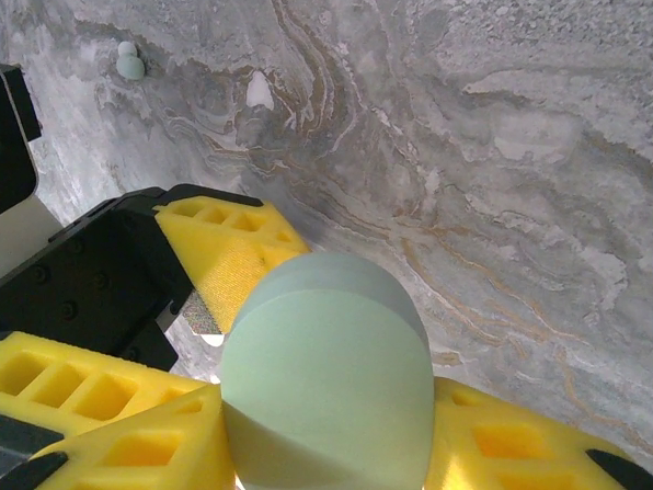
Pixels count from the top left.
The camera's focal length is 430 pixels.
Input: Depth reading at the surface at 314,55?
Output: 0.182 m
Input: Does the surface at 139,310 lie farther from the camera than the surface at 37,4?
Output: no
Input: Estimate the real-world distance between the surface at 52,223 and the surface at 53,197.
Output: 0.453 m
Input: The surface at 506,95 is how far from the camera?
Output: 0.132 m
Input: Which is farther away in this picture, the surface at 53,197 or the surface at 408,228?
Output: the surface at 53,197
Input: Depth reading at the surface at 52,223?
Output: 0.151 m
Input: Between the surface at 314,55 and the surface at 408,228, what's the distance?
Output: 0.084 m
